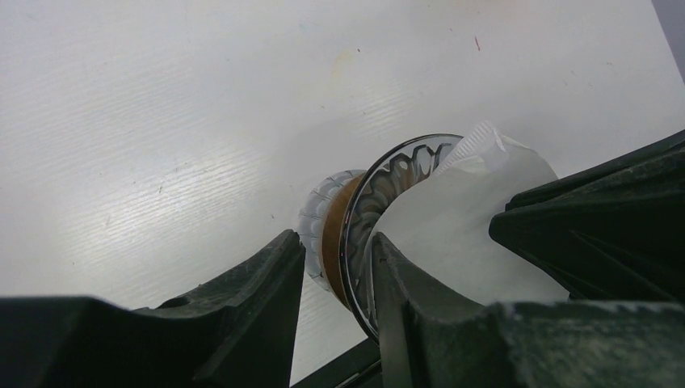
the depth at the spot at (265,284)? Roughly 8.9 cm from the viewpoint.
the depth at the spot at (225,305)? Roughly 7.1 cm from the viewpoint.
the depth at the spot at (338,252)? Roughly 14.5 cm from the viewpoint.
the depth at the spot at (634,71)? Roughly 45.1 cm from the viewpoint.
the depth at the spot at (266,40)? Roughly 30.9 cm from the viewpoint.
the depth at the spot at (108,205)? Roughly 26.4 cm from the viewpoint.
